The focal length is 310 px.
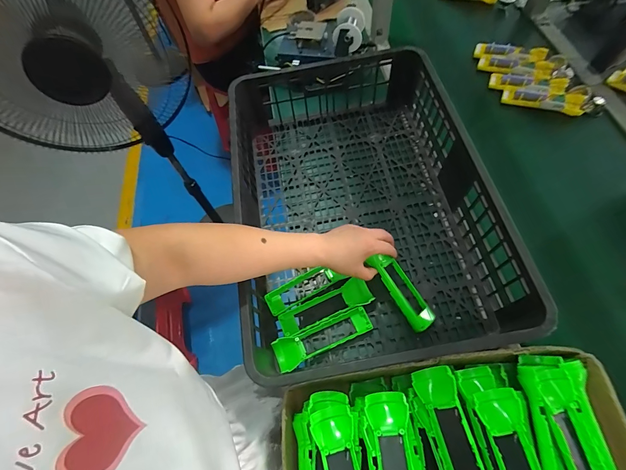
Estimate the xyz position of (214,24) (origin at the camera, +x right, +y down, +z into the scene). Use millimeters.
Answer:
(-312, -670, 990)

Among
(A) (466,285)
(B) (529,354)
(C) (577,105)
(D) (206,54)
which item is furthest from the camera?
(D) (206,54)

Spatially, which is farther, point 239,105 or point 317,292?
point 239,105

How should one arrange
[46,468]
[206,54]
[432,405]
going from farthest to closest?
[206,54] > [432,405] > [46,468]

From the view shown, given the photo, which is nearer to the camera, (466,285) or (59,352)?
(59,352)

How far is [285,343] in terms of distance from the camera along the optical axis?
0.52 m

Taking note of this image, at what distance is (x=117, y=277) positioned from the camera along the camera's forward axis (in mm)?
247

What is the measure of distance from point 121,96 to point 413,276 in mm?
804

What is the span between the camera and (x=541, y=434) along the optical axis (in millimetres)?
377

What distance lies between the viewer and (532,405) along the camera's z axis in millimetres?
388

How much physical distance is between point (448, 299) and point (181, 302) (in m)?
1.17

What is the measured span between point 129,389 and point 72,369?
40 mm

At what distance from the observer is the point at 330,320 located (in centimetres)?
52.5

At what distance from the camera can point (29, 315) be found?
18.3 cm

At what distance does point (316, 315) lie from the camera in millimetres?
548

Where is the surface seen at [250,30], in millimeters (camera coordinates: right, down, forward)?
(-218, -715, 1091)

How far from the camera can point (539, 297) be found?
412mm

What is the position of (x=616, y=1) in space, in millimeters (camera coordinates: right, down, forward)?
(817, -628, 837)

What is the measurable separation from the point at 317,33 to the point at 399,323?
0.72 m

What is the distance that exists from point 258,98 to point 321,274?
423 millimetres

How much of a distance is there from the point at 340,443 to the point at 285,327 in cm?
19.3

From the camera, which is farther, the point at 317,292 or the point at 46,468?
the point at 317,292

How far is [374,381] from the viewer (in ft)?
1.58
